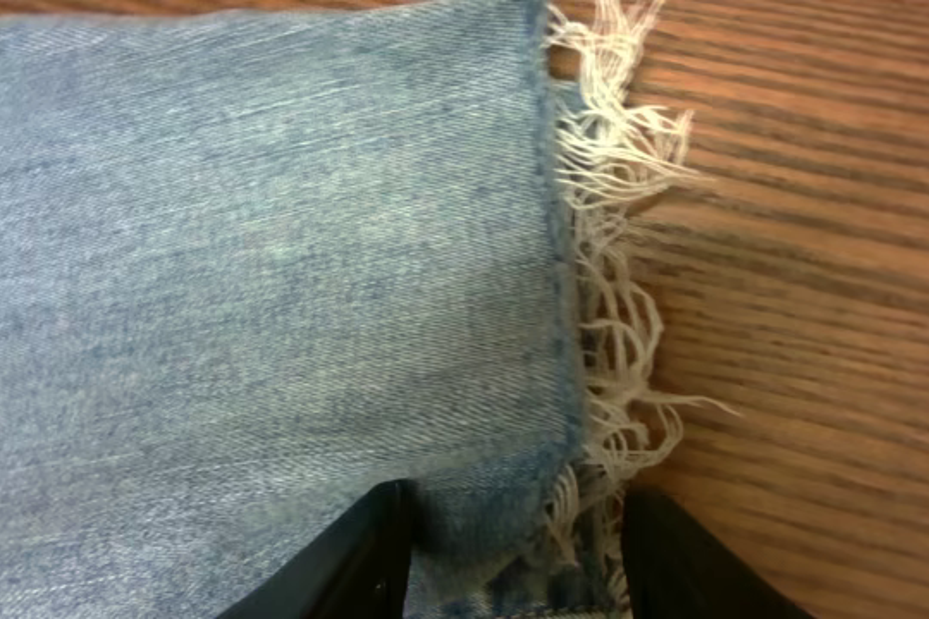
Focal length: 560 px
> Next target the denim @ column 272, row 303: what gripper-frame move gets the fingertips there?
Left by 0.046m, up by 0.027m, forward by 0.025m
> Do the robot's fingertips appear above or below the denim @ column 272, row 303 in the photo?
Below
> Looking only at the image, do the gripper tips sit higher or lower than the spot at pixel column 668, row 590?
Higher
